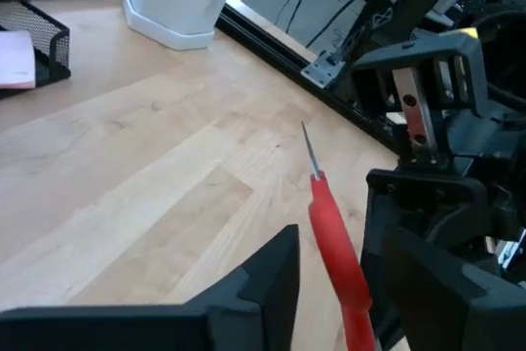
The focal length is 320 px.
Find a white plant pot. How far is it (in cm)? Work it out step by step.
Position in the image: (175, 22)
Opposite edges: (128, 24), (214, 24)
Size in pixels = 214 - 128 = 86 px
Physical size ≈ 11.6 cm
Depth = focal length · physical size / size in pixels = 320 · 11.6 / 86 = 43.2 cm
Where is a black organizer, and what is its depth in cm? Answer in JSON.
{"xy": [19, 16], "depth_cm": 30.0}
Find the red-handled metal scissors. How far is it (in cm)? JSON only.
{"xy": [336, 248], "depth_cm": 10.1}
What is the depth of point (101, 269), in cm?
22.6
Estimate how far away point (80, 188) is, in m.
0.26
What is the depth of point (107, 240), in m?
0.24
